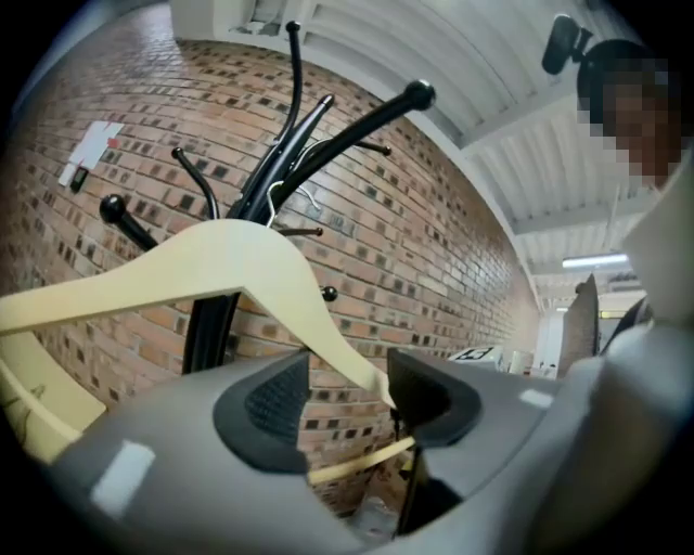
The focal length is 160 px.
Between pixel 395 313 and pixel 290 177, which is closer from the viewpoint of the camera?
pixel 290 177

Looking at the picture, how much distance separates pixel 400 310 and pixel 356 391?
338 millimetres

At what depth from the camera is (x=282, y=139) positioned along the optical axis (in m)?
0.178

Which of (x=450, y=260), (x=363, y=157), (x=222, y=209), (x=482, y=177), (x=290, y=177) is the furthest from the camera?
(x=482, y=177)

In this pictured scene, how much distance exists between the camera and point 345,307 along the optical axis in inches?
19.69

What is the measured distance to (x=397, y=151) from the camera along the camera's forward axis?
65.9 centimetres

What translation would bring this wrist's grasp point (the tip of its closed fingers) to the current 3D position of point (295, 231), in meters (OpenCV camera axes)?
(-0.107, -0.130, 0.175)

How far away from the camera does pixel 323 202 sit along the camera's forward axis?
0.487 meters

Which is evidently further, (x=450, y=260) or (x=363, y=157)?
(x=450, y=260)

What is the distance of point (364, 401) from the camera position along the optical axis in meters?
0.514

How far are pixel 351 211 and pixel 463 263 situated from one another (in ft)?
2.405

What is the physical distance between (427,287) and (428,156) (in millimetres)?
758

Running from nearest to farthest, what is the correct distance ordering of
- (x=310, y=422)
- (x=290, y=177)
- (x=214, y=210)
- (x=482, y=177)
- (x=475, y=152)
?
1. (x=290, y=177)
2. (x=214, y=210)
3. (x=310, y=422)
4. (x=475, y=152)
5. (x=482, y=177)

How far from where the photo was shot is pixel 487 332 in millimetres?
1002

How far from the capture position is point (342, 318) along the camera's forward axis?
19.43 inches

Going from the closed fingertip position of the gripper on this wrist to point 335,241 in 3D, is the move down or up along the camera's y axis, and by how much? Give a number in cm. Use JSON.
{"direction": "up", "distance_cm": 15.4}

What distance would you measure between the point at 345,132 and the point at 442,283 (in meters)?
0.791

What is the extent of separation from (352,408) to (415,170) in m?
1.068

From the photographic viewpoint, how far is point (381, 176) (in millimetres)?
599

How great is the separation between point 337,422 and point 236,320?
48.8 centimetres

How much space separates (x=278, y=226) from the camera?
0.424 metres

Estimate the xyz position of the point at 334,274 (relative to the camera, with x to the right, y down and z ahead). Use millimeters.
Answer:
(-47, 4, 490)

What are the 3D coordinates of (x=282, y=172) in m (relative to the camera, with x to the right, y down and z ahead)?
(-0.087, -0.130, 0.184)

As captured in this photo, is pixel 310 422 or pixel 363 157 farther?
pixel 363 157

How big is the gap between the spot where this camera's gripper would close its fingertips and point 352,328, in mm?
417

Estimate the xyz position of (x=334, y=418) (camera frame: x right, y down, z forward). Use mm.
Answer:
(-54, 510, 460)

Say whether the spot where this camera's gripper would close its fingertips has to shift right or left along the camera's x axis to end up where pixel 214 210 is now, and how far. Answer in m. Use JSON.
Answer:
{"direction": "left", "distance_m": 0.181}
